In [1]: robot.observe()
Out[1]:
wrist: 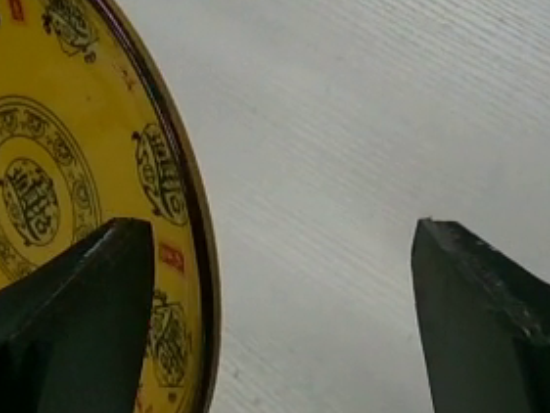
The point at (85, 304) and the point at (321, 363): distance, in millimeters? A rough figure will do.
Around 292 millimeters.
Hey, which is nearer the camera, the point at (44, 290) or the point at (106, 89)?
The point at (44, 290).
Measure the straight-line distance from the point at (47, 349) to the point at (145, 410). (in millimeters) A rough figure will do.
Around 85 millimeters.
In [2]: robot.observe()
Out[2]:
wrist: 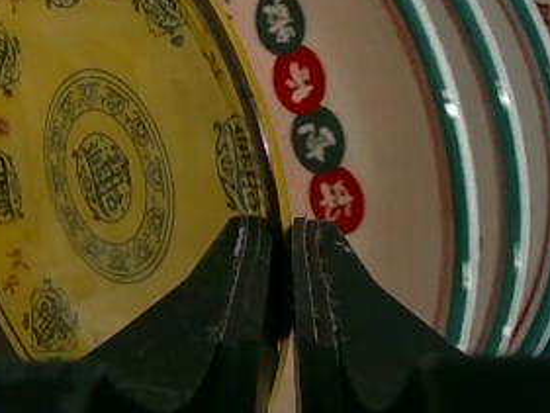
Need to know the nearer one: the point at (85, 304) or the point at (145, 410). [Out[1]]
The point at (85, 304).
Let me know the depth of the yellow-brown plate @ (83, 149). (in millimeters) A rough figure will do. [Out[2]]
Around 192 millimeters.
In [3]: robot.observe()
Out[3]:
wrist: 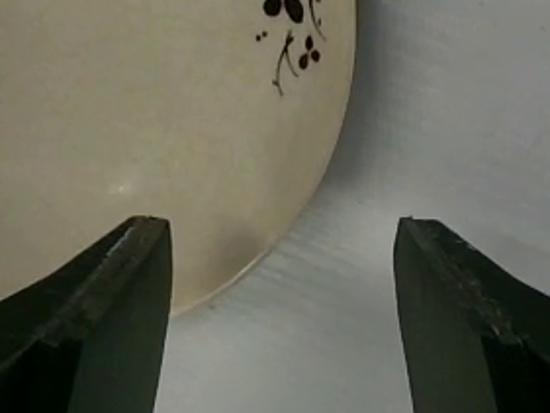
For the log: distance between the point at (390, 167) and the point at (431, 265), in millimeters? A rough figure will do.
Around 68 millimeters.
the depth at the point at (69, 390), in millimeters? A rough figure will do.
Around 88 millimeters.
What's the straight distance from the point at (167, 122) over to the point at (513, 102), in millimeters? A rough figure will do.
Around 85 millimeters.
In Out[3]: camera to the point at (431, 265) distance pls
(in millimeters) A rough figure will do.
Around 117 millimeters.
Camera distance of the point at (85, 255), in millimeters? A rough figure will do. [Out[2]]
Around 200 millimeters.
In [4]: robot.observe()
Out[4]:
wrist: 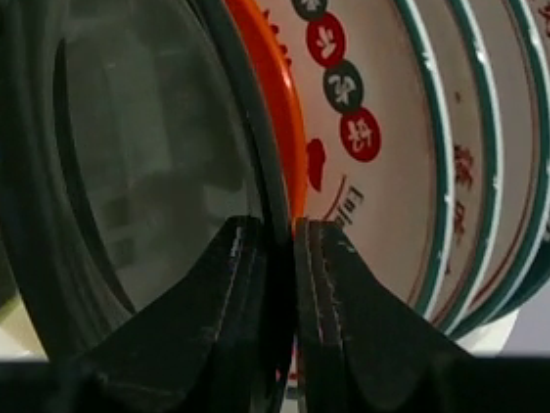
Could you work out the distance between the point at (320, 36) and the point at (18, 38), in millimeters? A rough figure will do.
Around 96 millimeters.
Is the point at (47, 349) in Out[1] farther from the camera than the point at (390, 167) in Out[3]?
No.
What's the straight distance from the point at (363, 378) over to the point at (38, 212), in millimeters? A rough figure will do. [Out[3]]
Around 98 millimeters.
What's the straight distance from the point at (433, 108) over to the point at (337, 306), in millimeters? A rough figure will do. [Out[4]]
Around 116 millimeters.
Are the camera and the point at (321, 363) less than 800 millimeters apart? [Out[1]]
Yes.
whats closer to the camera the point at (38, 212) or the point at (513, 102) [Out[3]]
The point at (513, 102).
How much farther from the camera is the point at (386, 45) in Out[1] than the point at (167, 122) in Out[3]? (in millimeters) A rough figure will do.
188 millimeters.
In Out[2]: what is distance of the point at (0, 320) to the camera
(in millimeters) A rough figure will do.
Around 218 millimeters.
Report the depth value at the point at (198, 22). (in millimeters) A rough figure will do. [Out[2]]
Around 147 millimeters.
